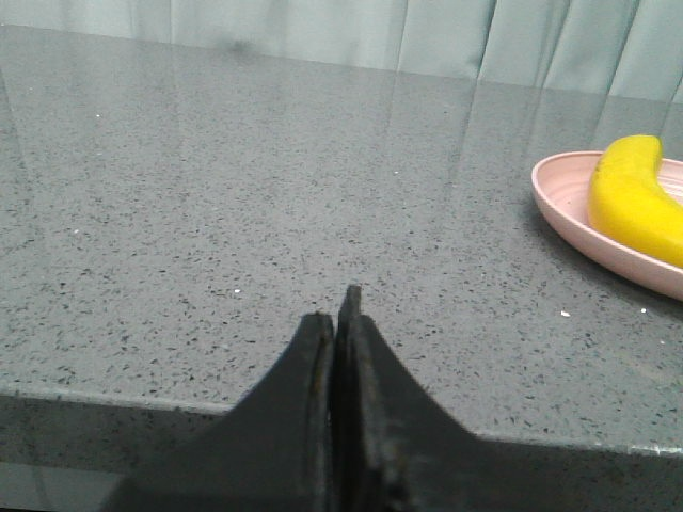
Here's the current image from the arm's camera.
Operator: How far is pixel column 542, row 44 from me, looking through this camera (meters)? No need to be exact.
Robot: 0.72m
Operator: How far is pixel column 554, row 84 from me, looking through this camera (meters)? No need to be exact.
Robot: 0.75m
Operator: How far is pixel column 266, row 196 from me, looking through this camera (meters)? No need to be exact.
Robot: 0.34m
